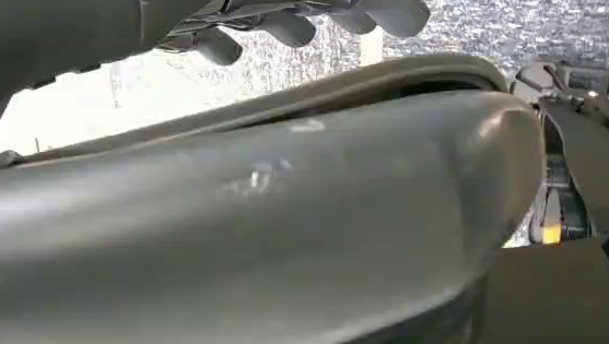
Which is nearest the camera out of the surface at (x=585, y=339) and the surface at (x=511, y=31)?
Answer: the surface at (x=585, y=339)
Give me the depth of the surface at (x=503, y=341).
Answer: 15.8 centimetres
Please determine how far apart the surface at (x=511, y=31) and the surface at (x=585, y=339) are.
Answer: 60.2 centimetres
